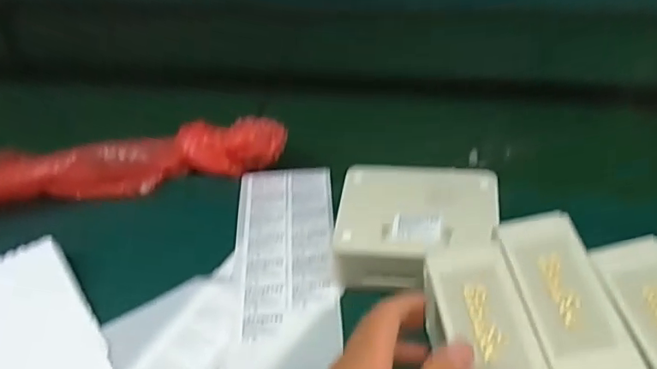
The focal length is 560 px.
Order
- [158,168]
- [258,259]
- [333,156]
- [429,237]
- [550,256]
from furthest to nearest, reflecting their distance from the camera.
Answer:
[333,156] > [158,168] > [258,259] > [429,237] > [550,256]

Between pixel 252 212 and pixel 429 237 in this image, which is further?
pixel 252 212

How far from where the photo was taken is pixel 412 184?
1.634 feet

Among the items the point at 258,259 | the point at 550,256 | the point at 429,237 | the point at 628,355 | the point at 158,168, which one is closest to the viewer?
the point at 628,355

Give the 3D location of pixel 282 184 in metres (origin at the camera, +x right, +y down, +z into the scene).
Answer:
(-0.048, 0.000, 0.587)

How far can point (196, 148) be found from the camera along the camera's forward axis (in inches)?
23.43

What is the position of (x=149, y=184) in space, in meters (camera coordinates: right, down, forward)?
(-0.187, 0.001, 0.603)

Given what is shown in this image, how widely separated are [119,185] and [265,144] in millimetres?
157

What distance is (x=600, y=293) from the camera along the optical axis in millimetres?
338

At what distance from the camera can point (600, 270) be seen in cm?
35.2

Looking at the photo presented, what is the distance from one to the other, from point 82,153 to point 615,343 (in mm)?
514

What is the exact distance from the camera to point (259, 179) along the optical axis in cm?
59.5

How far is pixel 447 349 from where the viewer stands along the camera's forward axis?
30.2 centimetres

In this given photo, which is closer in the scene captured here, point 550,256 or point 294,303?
point 550,256

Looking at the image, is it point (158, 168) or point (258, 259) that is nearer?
point (258, 259)

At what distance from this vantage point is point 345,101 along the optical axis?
885 mm

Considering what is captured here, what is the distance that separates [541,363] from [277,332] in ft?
0.739

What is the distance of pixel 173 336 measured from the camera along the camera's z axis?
1.526 feet

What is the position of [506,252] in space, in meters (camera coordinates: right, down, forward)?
(0.122, 0.046, 0.371)

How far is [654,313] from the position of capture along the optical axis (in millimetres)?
323

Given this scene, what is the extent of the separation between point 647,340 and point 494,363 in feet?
0.304

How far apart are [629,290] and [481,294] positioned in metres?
0.093

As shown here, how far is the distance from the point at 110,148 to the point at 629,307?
500 mm
